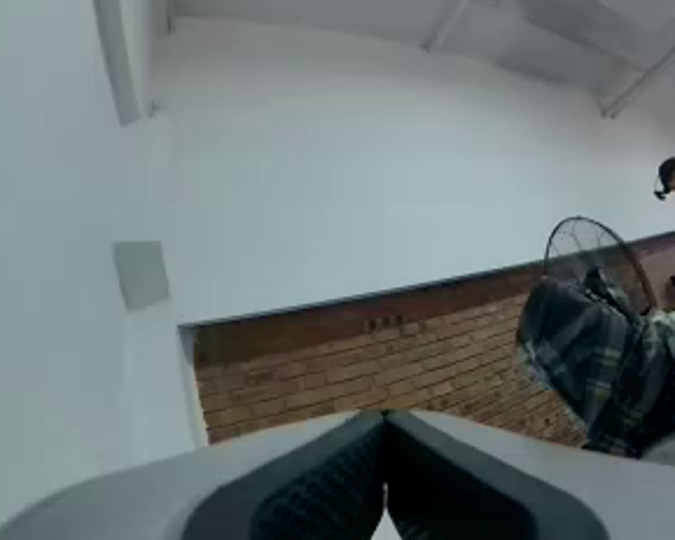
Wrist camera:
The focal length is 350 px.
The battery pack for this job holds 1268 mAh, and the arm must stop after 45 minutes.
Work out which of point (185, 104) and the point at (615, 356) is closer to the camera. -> the point at (615, 356)
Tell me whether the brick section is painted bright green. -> No, the bricks are not bright green.
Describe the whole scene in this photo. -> The view is of a room with a large white wall above a section of brown brick, and beams along the pale ceiling. On the right are dark plaid fabric and a thin round frame with spokes. Dark gripper fingers show at the bottom edge.
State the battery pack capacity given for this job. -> 1268 mAh
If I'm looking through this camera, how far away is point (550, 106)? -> approximately 250 centimeters
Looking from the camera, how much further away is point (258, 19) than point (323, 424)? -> approximately 173 centimeters
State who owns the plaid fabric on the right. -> I can't tell from the photo who owns the plaid fabric.
